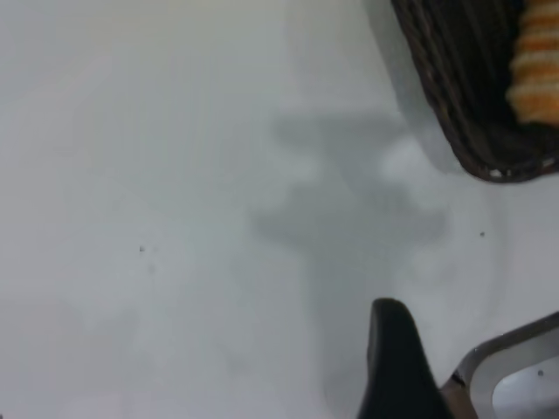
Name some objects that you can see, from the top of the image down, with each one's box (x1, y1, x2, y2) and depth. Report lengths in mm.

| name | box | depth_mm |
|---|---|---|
| dark brown wicker basket | [392, 0, 559, 183] | 420 |
| orange striped bread | [507, 0, 559, 126] | 360 |

